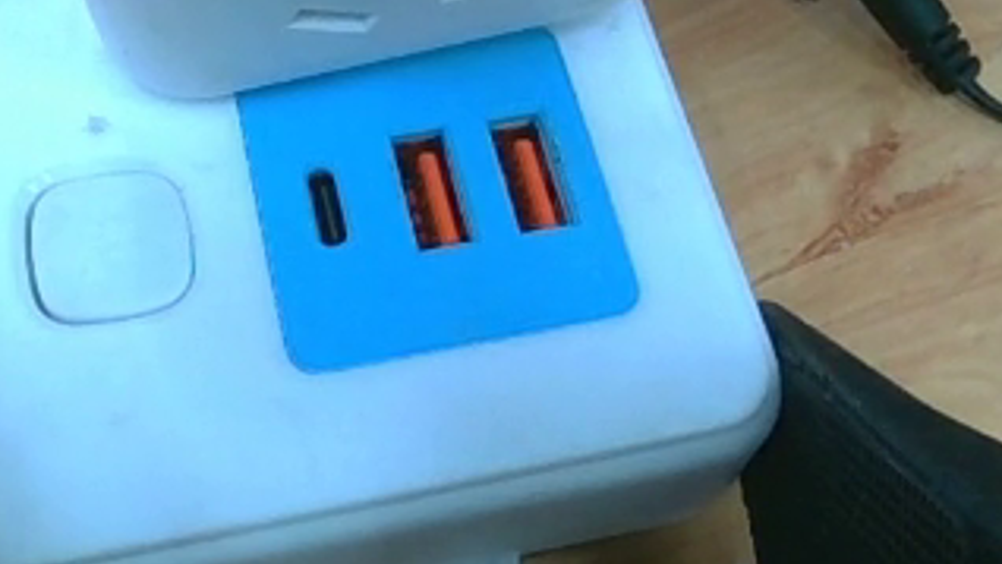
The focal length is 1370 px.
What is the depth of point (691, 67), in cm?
17.8
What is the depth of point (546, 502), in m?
0.119
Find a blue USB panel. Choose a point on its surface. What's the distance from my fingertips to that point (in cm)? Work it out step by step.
Where the fingertips would meet: pixel (376, 332), depth: about 14.9 cm
Blue USB panel: pixel (439, 203), depth: about 12.8 cm
Forward = object depth - fingertip depth = 12.8 - 14.9 = -2.1 cm
Right of the fingertips: about 0.6 cm
Down from the fingertips: about -1.5 cm
Distance = sqrt(forward^2 + right^2 + down^2) = sqrt((-2.1)^2 + 0.6^2 + (-1.5)^2) = 2.6 cm
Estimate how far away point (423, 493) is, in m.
0.116
